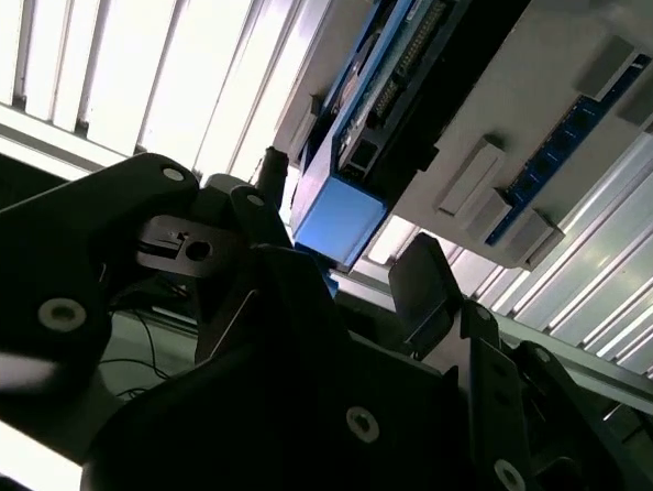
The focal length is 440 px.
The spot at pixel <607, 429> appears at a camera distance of 9.7 cm.
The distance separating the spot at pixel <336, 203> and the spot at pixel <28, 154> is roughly 26.3 cm.
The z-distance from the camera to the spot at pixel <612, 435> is 9.7 cm.
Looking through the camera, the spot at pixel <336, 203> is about 13.8 cm away.
